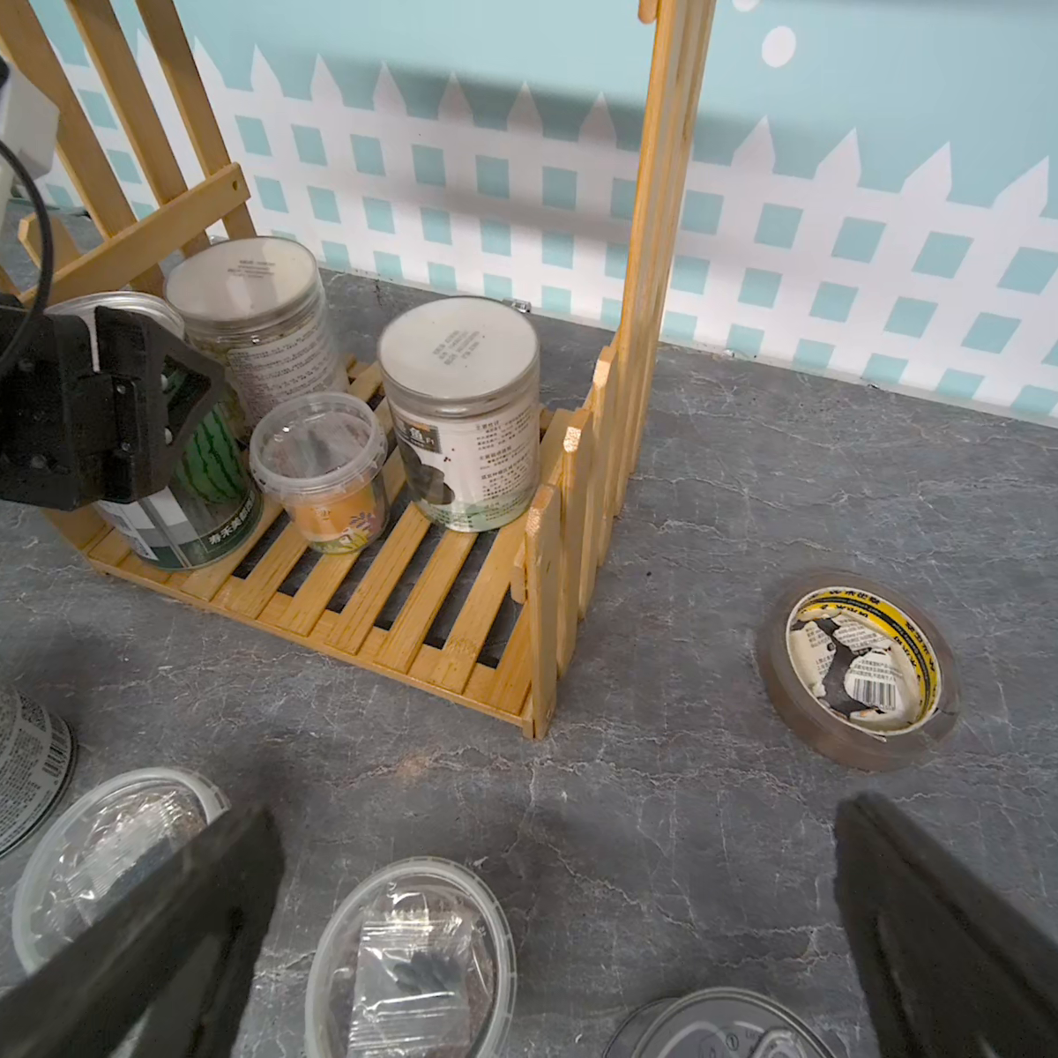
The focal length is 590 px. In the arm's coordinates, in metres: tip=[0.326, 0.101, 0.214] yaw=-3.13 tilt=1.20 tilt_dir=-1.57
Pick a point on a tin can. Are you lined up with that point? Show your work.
Tin can: pixel (202, 512)
Going straight down, the gripper lands at: (544, 997)
Error right in the picture ≈ -0.187 m
Error up in the picture ≈ 0.185 m
Picture right, in the arm's axes = (cos(yaw), sin(yaw)) = (cos(-3.13), sin(-3.13)) = (-1.000, -0.012)
Picture up, in the arm's axes = (-sin(yaw), cos(yaw)) = (0.012, -1.000)
Move = error right × picture right + error up × picture up = -0.187 × (-1.000, -0.012) + 0.185 × (0.012, -1.000) = (0.189, -0.183) m
New position = tip + move = (0.326, 0.101) + (0.189, -0.183) = (0.515, -0.082) m
Length of the move = √(0.189² + (-0.183)²) = 0.263 m
Lined up (within 0.02 m)? 0.263 ≥ 0.02, so no
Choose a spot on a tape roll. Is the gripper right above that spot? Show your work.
Tape roll: pixel (856, 673)
Going straight down, the gripper lands at: (544, 997)
Error right in the picture ≈ 0.166 m
Error up in the picture ≈ 0.129 m
Picture right, in the arm's axes = (cos(yaw), sin(yaw)) = (cos(-3.13), sin(-3.13)) = (-1.000, -0.012)
Picture up, in the arm's axes = (-sin(yaw), cos(yaw)) = (0.012, -1.000)
Move = error right × picture right + error up × picture up = 0.166 × (-1.000, -0.012) + 0.129 × (0.012, -1.000) = (-0.164, -0.131) m
New position = tip + move = (0.326, 0.101) + (-0.164, -0.131) = (0.162, -0.030) m
Length of the move = √((-0.164)² + (-0.131)²) = 0.210 m
Lined up (within 0.02 m)? 0.210 ≥ 0.02, so no
